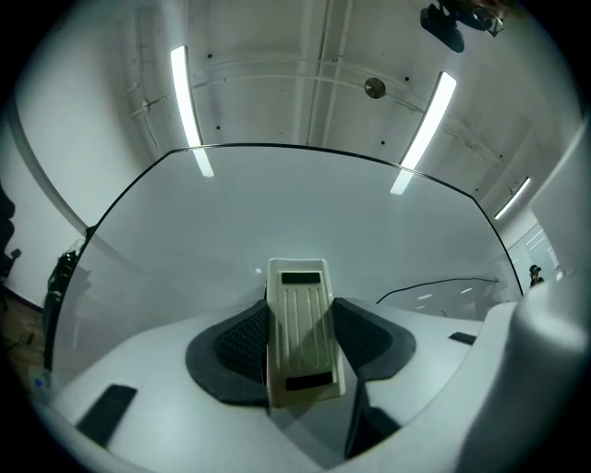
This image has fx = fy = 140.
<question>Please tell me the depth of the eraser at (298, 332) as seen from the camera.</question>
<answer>The eraser at (298, 332) sits about 84 millimetres away.</answer>
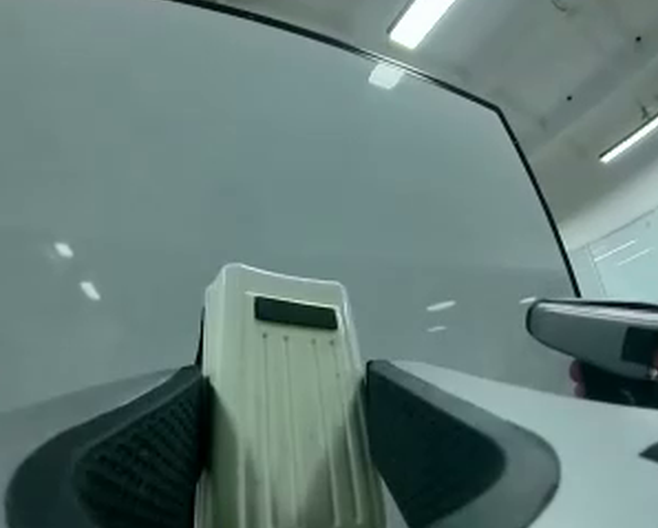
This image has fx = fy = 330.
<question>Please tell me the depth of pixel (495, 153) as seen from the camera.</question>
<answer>Pixel (495, 153) sits about 604 millimetres away.</answer>
